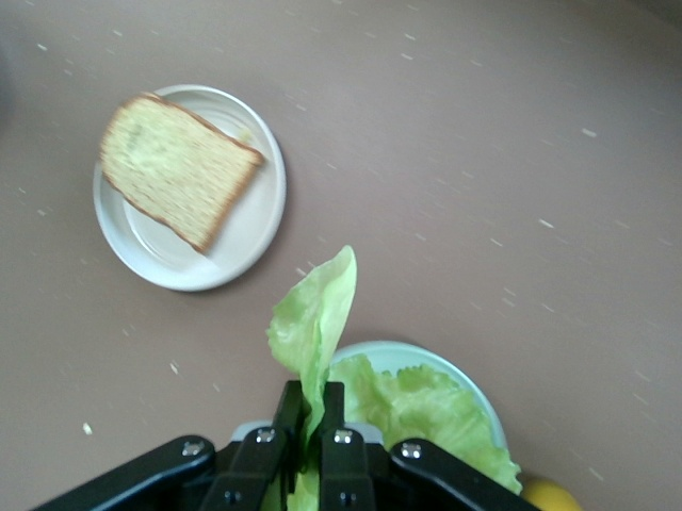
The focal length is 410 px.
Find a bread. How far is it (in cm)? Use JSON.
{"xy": [174, 165], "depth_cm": 39.7}
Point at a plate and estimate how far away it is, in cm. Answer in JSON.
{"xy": [150, 249], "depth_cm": 42.4}
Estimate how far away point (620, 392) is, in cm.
35.7
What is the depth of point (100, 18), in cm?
44.4
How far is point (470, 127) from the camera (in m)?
0.379
